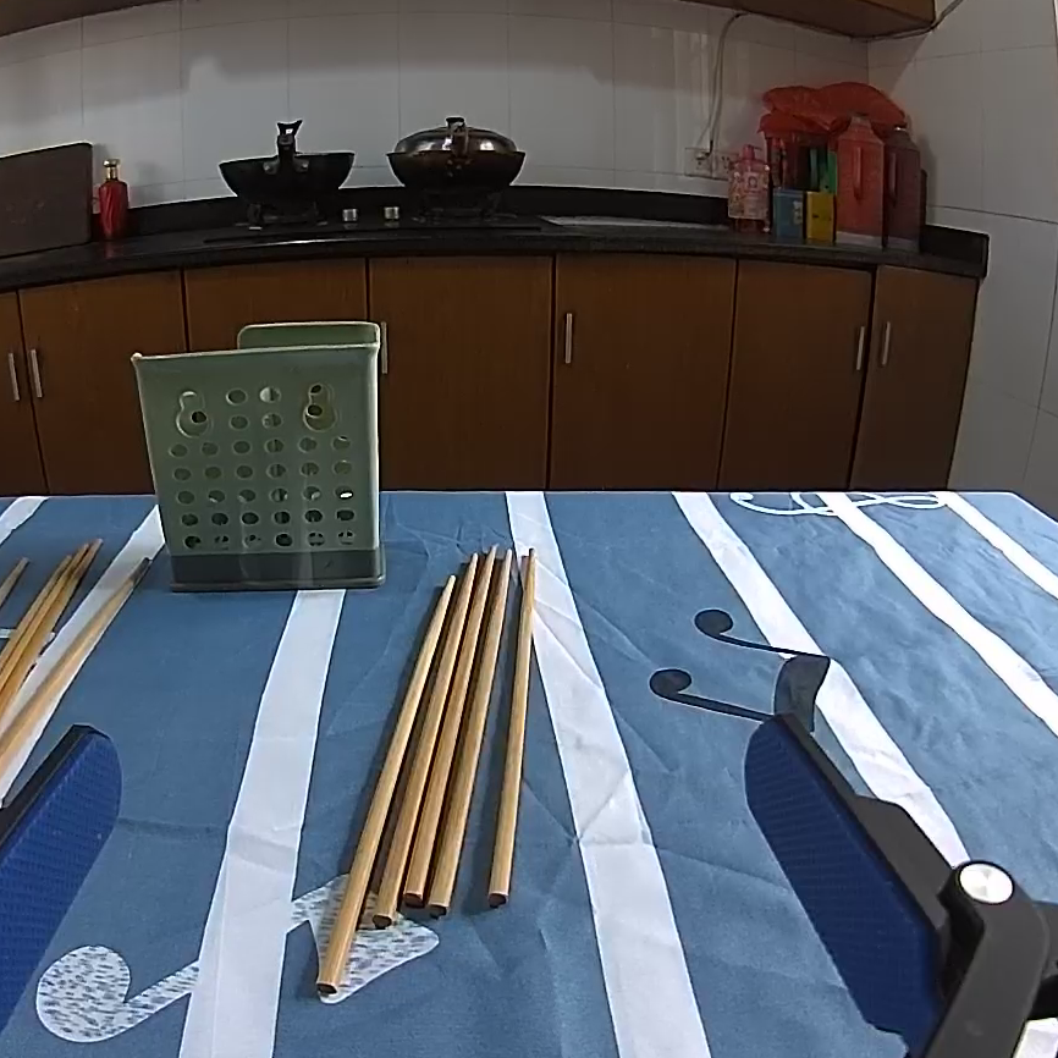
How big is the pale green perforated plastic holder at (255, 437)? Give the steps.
True span: about 15.7 cm
Opposite edges: (255, 325), (260, 588)
Span in the image = sqrt((260 - 255)^2 + (588 - 325)^2) = 263 px
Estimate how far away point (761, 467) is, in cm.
170.2
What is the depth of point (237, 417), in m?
0.395
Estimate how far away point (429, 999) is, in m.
0.201
